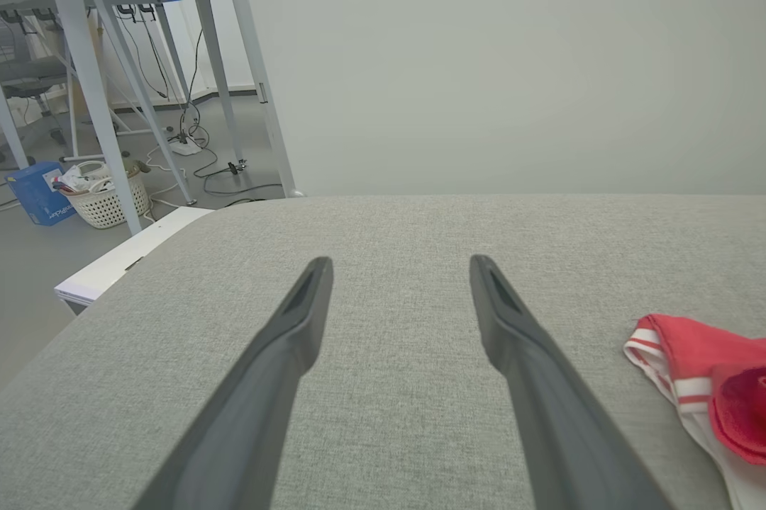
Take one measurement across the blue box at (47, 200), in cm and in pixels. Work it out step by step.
Actual size ~ 22.8 cm
Edges: (30, 165), (58, 222)
Apparent size = sqrt((58 - 30)**2 + (222 - 165)**2) = 64 px
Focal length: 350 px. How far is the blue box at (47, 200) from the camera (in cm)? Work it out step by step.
Distance from the camera = focal length * actual size / apparent size = 350 * 22.8 / 64 = 124.7 cm
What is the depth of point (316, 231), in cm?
36.5
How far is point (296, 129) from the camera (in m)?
0.66
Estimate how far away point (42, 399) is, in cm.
22.8
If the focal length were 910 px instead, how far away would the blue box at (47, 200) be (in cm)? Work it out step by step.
Distance from the camera = focal length * actual size / apparent size = 910 * 22.8 / 64 = 324.2 cm
